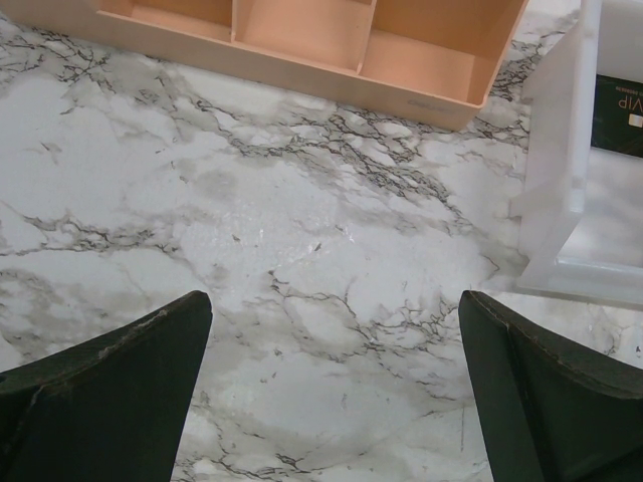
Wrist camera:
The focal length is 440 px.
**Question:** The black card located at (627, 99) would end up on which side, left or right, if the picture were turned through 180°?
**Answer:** Left.

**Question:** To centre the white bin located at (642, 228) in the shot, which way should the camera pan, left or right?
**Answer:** Right.

